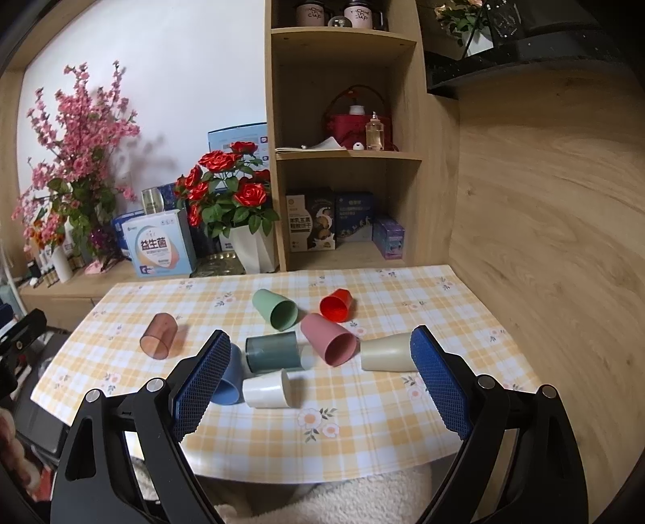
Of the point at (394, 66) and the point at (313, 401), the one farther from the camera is the point at (394, 66).
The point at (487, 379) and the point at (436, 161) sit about 70.8 cm from each other.
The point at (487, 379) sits 6.8 cm from the camera.
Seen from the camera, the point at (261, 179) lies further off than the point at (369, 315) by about 13.9 cm.
